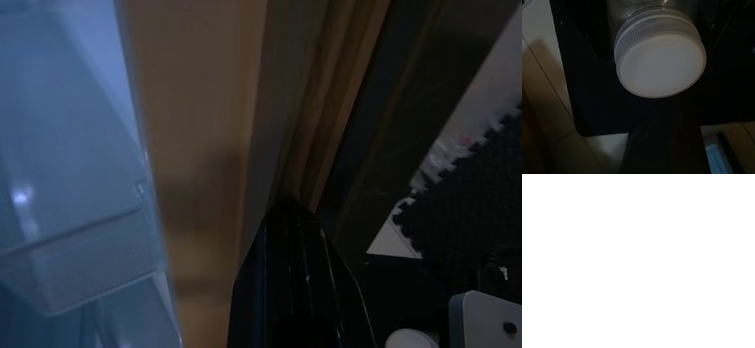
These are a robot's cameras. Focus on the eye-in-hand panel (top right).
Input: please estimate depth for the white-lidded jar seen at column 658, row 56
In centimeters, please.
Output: 6.4
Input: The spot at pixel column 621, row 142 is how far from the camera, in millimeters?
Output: 700
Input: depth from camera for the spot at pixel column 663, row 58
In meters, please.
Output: 0.065
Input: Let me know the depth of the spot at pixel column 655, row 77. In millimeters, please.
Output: 72
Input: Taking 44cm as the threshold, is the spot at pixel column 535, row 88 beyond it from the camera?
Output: yes
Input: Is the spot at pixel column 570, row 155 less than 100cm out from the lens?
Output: yes
